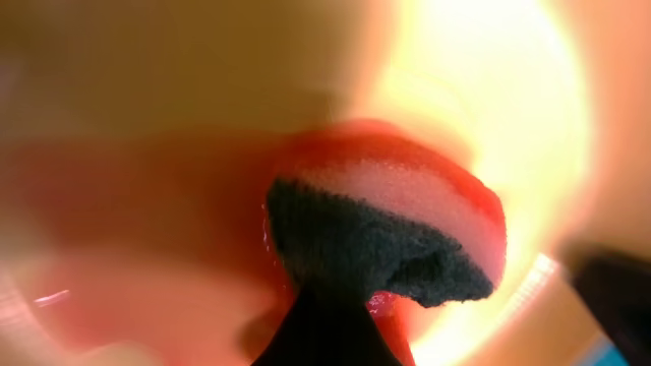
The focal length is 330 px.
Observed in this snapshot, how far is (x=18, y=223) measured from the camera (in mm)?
71

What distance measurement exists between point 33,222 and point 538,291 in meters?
0.153

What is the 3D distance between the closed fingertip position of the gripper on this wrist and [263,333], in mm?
22

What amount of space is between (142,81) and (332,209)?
4.5 centimetres

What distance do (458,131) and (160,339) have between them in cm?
9.9

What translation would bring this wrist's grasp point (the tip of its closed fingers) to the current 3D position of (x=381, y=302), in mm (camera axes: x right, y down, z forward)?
(18, 3, 6)

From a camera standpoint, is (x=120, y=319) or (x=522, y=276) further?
(x=522, y=276)

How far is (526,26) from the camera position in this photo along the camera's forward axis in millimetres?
70

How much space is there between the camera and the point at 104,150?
67mm

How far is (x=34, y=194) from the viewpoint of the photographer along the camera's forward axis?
2.70 inches

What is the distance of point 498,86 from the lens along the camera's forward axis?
0.249ft

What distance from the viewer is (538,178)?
91 millimetres

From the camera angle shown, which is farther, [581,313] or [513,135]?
[581,313]

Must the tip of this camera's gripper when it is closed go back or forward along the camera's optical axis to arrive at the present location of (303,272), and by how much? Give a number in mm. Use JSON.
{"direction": "back", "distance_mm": 18}

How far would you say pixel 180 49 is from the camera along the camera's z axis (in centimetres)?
6.1

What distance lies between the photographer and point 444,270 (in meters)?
0.083

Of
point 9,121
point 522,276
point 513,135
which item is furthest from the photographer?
point 522,276

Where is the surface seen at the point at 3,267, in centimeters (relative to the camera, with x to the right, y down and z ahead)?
(-7.3, 1.9, 7.4)

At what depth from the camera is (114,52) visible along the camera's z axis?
6.0 centimetres

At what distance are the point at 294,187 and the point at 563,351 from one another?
0.135 metres

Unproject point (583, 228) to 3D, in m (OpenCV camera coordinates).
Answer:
(0.084, 0.015, 0.108)

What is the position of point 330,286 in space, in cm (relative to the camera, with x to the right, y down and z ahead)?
(0.1, 2.3, 7.5)

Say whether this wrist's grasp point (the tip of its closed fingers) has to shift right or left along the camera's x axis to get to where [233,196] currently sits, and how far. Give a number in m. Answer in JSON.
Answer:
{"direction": "left", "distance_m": 0.021}

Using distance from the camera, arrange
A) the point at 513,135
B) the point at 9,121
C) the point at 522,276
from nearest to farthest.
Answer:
the point at 9,121 < the point at 513,135 < the point at 522,276

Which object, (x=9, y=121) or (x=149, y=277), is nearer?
(x=9, y=121)
